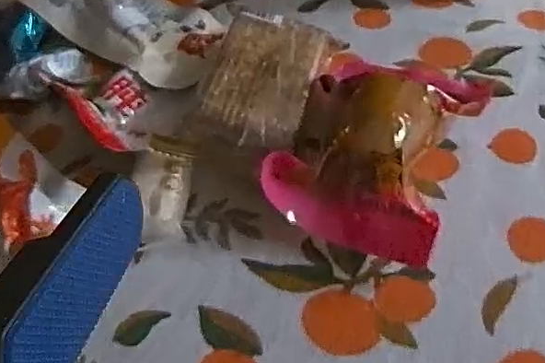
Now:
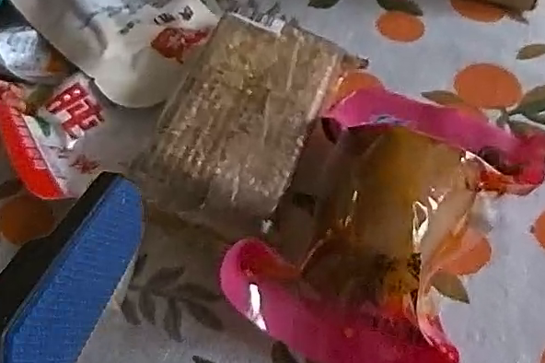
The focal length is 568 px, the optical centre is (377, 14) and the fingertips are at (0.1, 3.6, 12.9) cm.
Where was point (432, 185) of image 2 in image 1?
[406, 106]
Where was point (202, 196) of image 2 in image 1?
[240, 133]
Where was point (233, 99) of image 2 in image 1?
[252, 70]
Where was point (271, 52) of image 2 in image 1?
[275, 38]
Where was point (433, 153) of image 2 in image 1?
[404, 86]
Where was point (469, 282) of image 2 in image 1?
[444, 184]
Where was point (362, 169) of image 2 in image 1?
[353, 104]
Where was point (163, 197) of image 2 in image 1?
[212, 137]
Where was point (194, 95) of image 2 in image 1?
[224, 68]
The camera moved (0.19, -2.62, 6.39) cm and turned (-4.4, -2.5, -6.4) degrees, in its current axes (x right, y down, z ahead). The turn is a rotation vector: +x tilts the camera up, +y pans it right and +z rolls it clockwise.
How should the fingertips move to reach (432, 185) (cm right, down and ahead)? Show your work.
Same point in image 1: (406, 106)
Lens distortion: small
Without the rotation = (406, 106) rotated by (4.4, 2.5, 6.4) degrees = (423, 66)
Disparity in y = 66 - 185 = -119 px
Pixels from centre = 66 - 14 = 52 px
Depth = (focal length * move down - pixels from centre * move ahead) / disparity = (568 * (-2.62) - 52 * 6.39) / (-119) = (-1488.16 - 332.28) / (-119) = -1820.44 / (-119) = 15.3 cm
Right of the camera ≈ 1.5 cm
Down from the camera ≈ 4.8 cm
From the fingertips = (right, down, depth) - fingertips = (1.5, 4.8, 15.3) - (0.1, 3.6, 12.9) = (1.4, 1.2, 2.4) cm
Is that point where the fingertips would close? no
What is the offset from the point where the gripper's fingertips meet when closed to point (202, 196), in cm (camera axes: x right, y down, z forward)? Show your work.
Same point in image 1: (240, 133)
Lens distortion: noticeable, but triangulation still works here
Without the rotation = (240, 133) rotated by (4.4, 2.5, 6.4) degrees = (258, 73)
Disparity in y = 73 - 196 = -123 px
Pixels from centre = 73 - 14 = 59 px
Depth = (focal length * move down - pixels from centre * move ahead) / disparity = (568 * (-2.62) - 59 * 6.39) / (-123) = (-1488.16 - 377.01) / (-123) = -1865.17 / (-123) = 15.2 cm
Right of the camera ≈ -5.0 cm
Down from the camera ≈ 5.2 cm
From the fingertips = (right, down, depth) - fingertips = (-5.0, 5.2, 15.2) - (0.1, 3.6, 12.9) = (-5.1, 1.6, 2.3) cm
Is that point where the fingertips would close? no
